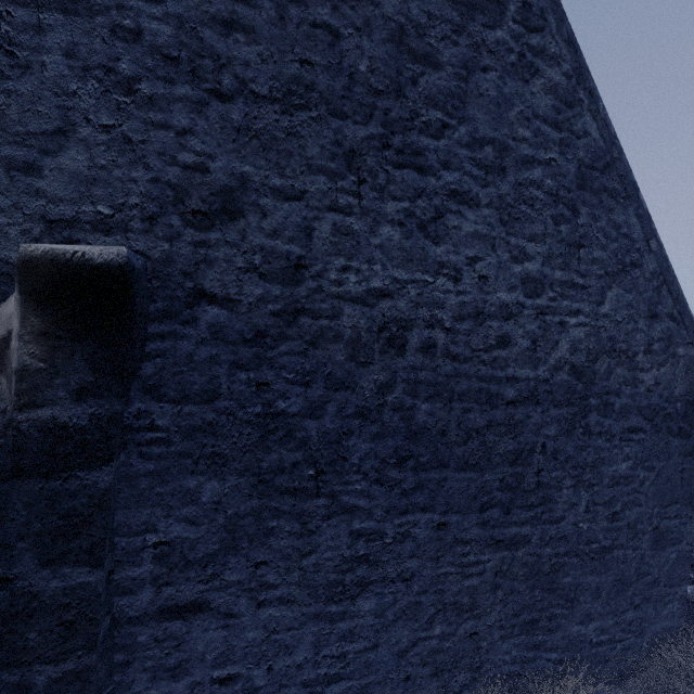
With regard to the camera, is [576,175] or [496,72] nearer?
[496,72]

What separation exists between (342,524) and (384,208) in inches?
83.3

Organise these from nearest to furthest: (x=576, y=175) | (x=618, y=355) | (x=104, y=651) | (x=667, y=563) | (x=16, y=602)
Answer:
(x=16, y=602) → (x=104, y=651) → (x=576, y=175) → (x=618, y=355) → (x=667, y=563)

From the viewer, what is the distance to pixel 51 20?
1.62 metres

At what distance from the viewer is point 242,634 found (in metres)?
2.21

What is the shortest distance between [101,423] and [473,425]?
92.6 inches

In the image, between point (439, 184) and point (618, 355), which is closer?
point (439, 184)

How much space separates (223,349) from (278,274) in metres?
0.54

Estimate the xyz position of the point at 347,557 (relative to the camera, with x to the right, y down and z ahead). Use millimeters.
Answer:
(4, 1459, 2400)

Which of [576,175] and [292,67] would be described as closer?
[292,67]

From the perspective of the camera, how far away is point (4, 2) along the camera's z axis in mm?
1562

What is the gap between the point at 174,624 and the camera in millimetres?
2072

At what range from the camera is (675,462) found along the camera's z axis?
136 inches

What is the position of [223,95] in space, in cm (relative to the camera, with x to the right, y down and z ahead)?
(-66, -136, 187)

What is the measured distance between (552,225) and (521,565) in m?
2.80

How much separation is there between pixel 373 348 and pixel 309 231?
84 centimetres

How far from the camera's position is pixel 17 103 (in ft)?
5.27

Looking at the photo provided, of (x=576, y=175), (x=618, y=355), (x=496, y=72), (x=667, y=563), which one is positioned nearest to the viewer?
(x=496, y=72)

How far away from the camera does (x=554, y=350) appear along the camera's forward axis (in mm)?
2807

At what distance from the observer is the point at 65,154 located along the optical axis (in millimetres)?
1681

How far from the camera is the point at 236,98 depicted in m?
1.90

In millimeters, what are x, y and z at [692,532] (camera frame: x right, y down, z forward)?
(3589, 1932, 3605)

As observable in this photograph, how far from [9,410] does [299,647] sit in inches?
89.2
